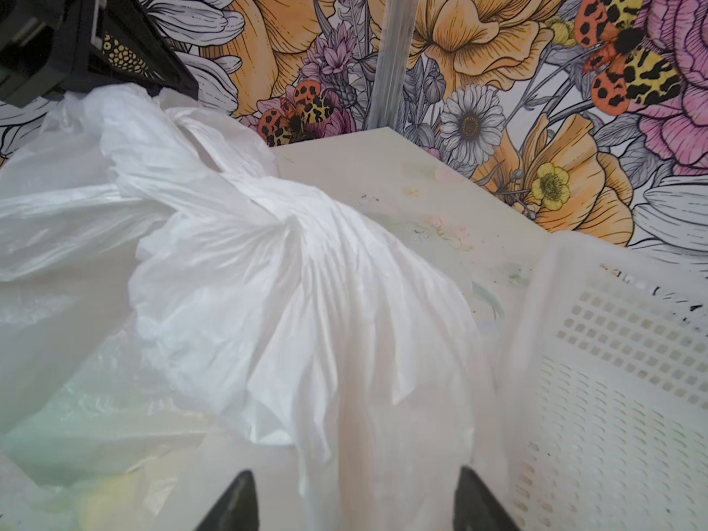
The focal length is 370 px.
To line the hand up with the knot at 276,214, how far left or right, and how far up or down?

Left: 2.8 cm / up: 4.6 cm

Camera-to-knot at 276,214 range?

Around 13.7 cm

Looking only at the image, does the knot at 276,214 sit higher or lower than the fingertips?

Higher

